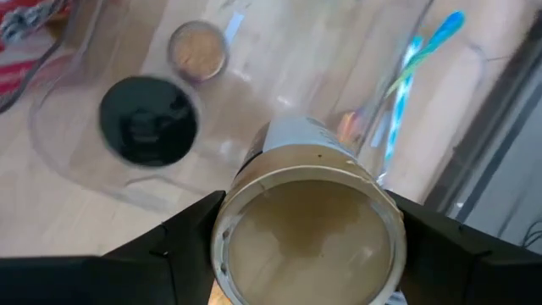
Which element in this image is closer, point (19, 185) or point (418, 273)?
point (418, 273)

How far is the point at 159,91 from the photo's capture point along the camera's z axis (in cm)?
12.5

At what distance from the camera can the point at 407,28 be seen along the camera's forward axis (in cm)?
26.3

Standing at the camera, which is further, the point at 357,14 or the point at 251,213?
the point at 357,14

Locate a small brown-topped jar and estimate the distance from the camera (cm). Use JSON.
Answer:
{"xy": [197, 49], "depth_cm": 17.3}

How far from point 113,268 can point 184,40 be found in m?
0.160

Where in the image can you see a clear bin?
(76, 145)

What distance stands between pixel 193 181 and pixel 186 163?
0.019 m

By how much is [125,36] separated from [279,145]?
189 millimetres

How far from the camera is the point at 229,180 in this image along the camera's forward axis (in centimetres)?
26.0

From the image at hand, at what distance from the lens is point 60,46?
207 millimetres

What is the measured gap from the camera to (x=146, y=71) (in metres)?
0.223

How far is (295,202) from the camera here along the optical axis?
0.258ft

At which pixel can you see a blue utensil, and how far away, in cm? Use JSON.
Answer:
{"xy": [416, 58], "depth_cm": 26.7}

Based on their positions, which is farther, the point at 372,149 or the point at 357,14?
the point at 372,149

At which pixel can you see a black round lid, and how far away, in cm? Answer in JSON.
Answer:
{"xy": [149, 121], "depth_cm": 12.7}

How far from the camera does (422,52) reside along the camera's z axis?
0.859ft

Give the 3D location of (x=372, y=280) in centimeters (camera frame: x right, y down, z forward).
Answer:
(3.1, 3.9, 8.4)

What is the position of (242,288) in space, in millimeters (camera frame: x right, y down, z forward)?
(-9, 41, 84)

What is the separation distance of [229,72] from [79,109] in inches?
4.94

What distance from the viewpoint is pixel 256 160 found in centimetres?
9.3
